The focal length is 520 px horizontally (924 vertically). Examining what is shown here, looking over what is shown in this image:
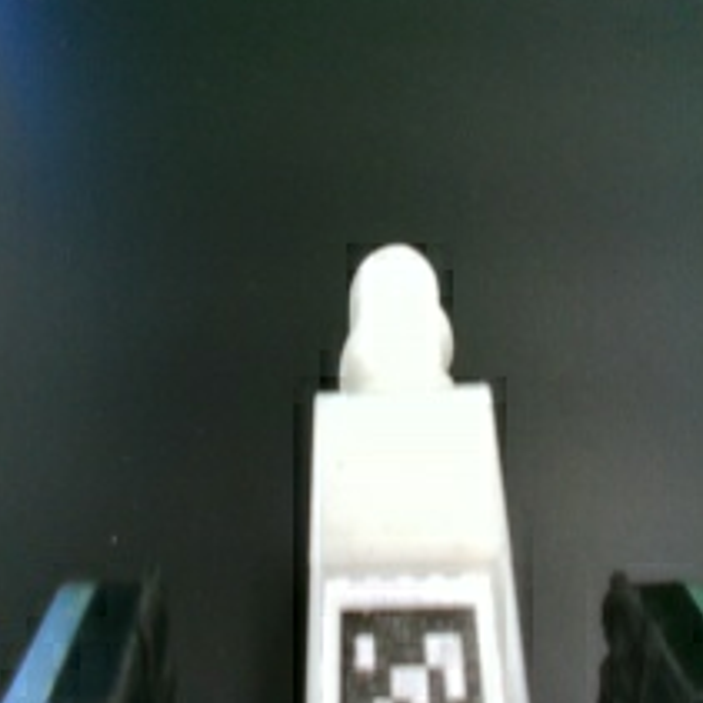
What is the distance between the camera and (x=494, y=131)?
0.546 ft

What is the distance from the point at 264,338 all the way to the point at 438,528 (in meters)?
0.07

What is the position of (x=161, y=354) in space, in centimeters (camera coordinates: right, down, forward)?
(-5.0, 0.0, 14.0)

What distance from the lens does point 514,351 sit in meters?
0.13

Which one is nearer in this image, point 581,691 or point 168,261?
point 581,691

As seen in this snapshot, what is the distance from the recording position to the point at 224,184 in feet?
0.54

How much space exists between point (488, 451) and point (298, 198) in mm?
95

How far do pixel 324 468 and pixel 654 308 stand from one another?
0.10 m

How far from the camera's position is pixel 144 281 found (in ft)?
0.49

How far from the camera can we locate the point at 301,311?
143mm

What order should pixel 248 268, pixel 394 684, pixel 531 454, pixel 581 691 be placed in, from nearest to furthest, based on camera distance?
1. pixel 394 684
2. pixel 581 691
3. pixel 531 454
4. pixel 248 268

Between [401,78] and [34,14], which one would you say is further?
[34,14]

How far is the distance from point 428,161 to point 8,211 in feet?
0.43

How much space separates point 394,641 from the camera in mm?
75

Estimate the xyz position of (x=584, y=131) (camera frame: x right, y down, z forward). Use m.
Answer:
(0.073, -0.039, 0.164)

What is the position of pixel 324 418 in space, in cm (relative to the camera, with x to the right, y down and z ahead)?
(-0.4, 0.6, 8.5)

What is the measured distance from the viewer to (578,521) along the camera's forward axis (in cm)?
11.6

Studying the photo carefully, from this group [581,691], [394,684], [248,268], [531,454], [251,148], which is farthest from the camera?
[251,148]

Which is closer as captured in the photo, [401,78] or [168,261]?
[168,261]

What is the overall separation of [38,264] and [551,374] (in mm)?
145

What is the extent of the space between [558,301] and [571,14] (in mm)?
81

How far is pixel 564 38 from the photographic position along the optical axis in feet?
0.60

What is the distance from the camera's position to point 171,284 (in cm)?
14.9
